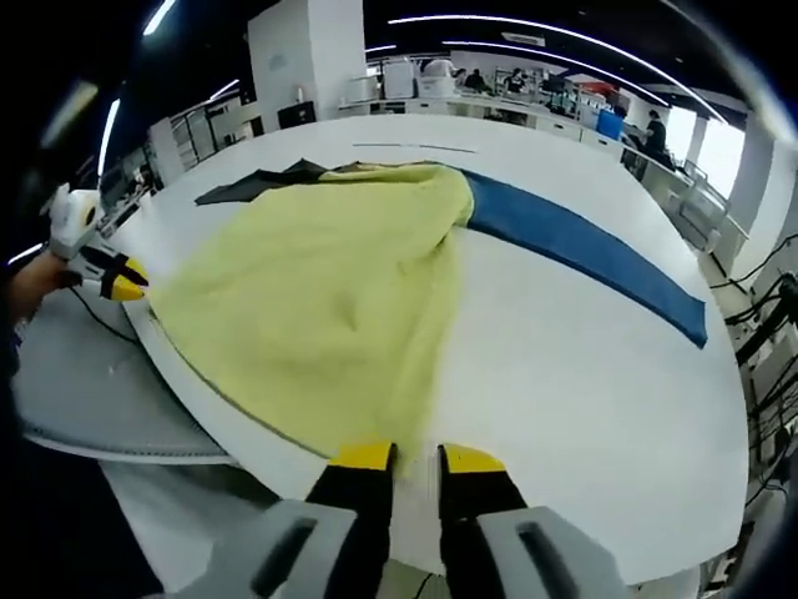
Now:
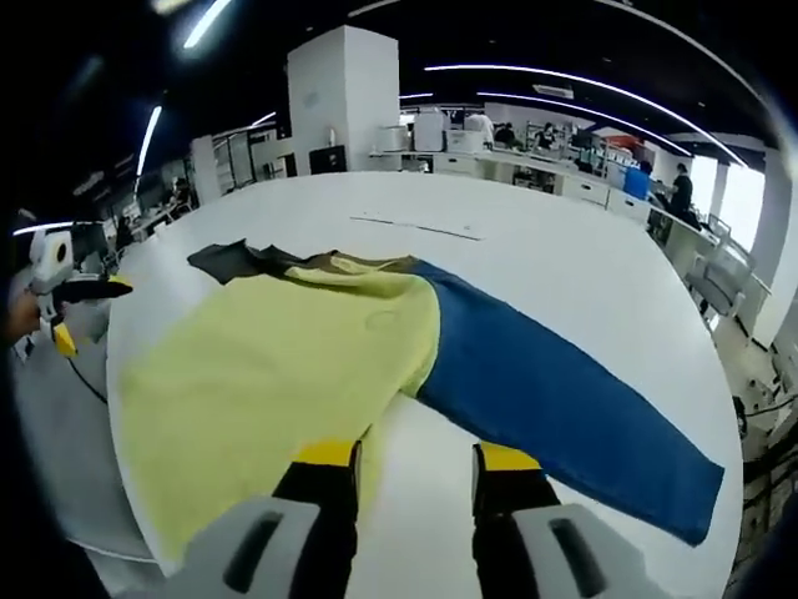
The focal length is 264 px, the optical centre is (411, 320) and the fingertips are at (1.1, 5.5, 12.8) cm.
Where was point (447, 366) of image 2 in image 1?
[483, 212]
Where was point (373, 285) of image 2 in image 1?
[405, 173]
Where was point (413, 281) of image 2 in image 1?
[439, 168]
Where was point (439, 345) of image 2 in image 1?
[474, 200]
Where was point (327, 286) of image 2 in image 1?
[362, 180]
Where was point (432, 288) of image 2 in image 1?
[456, 170]
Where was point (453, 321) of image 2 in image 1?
[477, 189]
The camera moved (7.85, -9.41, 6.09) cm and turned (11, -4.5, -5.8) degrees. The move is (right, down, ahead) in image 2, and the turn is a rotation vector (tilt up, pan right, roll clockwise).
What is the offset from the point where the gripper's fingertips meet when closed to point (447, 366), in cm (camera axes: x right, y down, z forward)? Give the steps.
In image 1: (483, 212)
Lens distortion: too large to triangulate
Depth by eye: about 20.6 cm
Right of the camera = (x - centre x) * depth / focal length = (447 - 411) * 20.6 / 264 = 2.8 cm
Down from the camera = (y - centre y) * depth / focal length = (366 - 320) * 20.6 / 264 = 3.6 cm
Offset = (right, down, depth) - fingertips = (2.8, 3.6, 20.6) - (1.1, 5.5, 12.8) = (1.7, -1.9, 7.8) cm
Between the fingers? no
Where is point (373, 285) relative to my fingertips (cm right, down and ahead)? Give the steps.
In image 1: (405, 173)
Lens distortion: noticeable, but triangulation still works here
With the camera's turn undone = (405, 173) rotated by (-11, 4.5, 5.8) degrees = (437, 234)
Disparity in x = 437 - 373 = 64 px
Pixels from centre = 437 - 411 = 26 px
Depth = (focal length * move right - pixels from centre * move ahead) / disparity = (264 * 7.85 - 26 * 6.09) / 64 = (2072.4 - 158.34) / 64 = 1914.06 / 64 = 29.9 cm
Right of the camera: about -4.4 cm
Down from the camera: about -4.1 cm
Offset = (right, down, depth) - fingertips = (-4.4, -4.1, 29.9) - (1.1, 5.5, 12.8) = (-5.5, -9.6, 17.1) cm
Between the fingers? no
